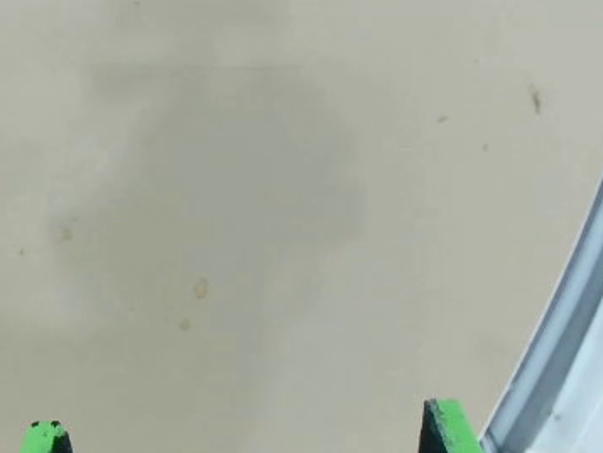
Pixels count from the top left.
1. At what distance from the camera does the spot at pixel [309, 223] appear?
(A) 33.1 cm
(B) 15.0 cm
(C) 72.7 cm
A
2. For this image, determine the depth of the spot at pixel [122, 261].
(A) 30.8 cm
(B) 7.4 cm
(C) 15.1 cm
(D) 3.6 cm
A
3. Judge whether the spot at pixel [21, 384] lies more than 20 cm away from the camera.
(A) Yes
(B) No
A
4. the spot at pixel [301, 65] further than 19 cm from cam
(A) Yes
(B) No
A
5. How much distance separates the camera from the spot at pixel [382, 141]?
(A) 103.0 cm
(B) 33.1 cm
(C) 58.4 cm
B
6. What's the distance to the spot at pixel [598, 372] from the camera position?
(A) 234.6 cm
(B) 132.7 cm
B
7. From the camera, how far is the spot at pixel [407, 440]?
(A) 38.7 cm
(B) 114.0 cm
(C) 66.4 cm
A
